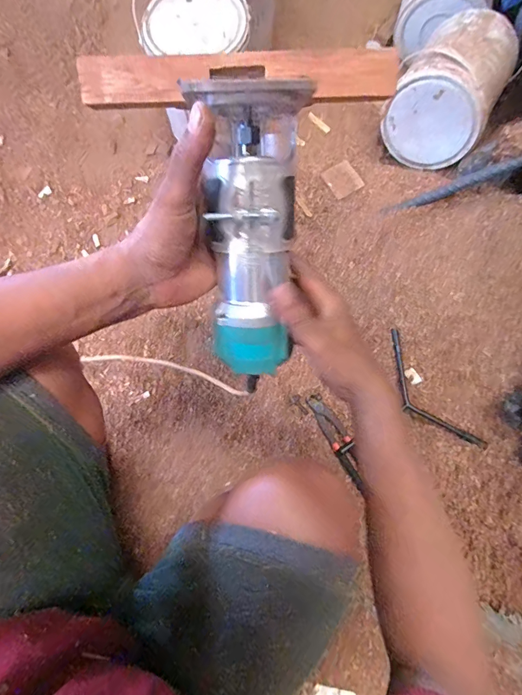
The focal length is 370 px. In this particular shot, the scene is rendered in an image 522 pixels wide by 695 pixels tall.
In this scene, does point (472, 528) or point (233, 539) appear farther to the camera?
point (472, 528)

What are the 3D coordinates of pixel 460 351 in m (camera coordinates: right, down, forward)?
(0.362, 0.008, 0.670)

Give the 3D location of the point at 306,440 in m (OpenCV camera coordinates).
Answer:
(0.083, 0.170, 0.670)

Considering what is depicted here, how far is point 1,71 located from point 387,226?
971mm

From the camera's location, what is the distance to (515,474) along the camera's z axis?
0.577 m

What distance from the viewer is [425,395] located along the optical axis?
67.6 centimetres

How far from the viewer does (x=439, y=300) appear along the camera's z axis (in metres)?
0.671

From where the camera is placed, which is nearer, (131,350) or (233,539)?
(233,539)

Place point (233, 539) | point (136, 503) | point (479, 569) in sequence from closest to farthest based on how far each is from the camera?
point (233, 539) < point (479, 569) < point (136, 503)

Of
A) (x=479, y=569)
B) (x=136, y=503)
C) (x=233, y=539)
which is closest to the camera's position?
(x=233, y=539)

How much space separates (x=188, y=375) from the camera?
2.286ft

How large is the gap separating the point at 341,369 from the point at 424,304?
45.6 cm

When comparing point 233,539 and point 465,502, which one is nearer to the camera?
point 233,539

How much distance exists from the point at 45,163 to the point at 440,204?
838 mm

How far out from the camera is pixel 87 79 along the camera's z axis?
0.279 m

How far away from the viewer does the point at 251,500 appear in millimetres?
275

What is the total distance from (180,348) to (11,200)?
50.6 cm

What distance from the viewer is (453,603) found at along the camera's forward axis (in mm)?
272

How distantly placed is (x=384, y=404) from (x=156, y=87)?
1.027ft

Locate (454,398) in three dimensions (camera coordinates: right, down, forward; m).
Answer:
(0.354, 0.094, 0.675)

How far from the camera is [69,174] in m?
0.815

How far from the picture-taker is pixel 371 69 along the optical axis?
0.942ft

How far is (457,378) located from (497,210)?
1.016ft
